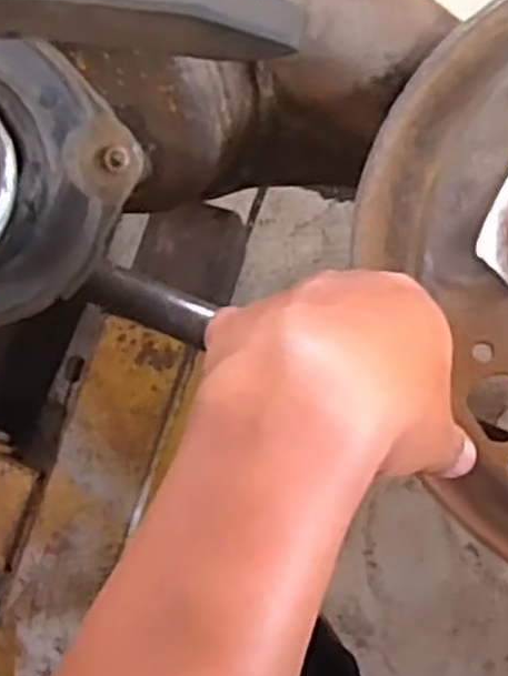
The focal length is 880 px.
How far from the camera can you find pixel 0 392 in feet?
2.222

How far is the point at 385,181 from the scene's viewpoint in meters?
0.415

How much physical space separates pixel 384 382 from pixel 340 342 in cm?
1.7

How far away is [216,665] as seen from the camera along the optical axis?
216 millimetres

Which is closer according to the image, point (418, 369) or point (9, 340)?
point (418, 369)

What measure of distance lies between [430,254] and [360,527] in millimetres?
385

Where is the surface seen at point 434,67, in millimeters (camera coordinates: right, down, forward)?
(82, -123, 423)

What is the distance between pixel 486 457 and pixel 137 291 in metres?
0.175

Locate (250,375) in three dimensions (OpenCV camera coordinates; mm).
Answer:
(-1, 11, 234)

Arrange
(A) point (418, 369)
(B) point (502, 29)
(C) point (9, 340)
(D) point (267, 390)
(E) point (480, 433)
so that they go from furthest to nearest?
(C) point (9, 340) → (B) point (502, 29) → (E) point (480, 433) → (A) point (418, 369) → (D) point (267, 390)

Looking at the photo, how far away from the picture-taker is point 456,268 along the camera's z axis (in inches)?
15.43

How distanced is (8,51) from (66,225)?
7.6 centimetres

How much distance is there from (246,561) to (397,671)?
20.85 inches

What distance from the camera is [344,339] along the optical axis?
24.7 centimetres

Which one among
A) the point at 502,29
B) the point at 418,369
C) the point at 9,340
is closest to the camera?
the point at 418,369

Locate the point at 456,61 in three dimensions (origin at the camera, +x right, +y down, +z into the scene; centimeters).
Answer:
(9.3, -12.5, 42.5)

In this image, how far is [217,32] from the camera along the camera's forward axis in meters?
0.346

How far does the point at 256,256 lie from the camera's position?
790mm

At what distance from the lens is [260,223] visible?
0.790m

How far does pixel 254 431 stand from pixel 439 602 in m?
0.537

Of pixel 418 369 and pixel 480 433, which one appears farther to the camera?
pixel 480 433

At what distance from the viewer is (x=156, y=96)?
0.431 meters

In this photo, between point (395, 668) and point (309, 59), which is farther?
point (395, 668)
